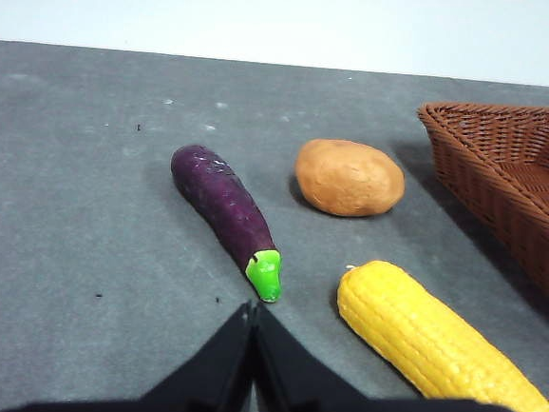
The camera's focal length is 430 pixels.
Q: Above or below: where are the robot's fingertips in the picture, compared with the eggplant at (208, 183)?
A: The robot's fingertips appear below the eggplant at (208, 183) in the picture.
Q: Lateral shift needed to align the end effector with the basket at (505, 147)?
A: Looks like 0.272 meters right.
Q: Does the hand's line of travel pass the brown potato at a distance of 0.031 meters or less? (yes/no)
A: No
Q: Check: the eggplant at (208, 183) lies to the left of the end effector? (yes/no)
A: Yes
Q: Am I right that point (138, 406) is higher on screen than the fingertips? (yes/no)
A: No.
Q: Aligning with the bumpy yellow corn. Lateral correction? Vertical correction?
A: Translate 0.092 meters right and 0.061 meters down.
